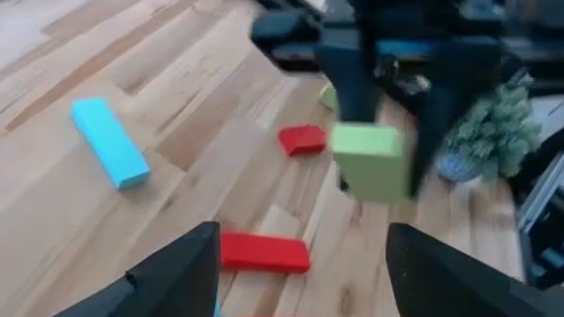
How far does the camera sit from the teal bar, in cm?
I'd estimate 37cm.
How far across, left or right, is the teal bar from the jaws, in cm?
15cm left, roughly.
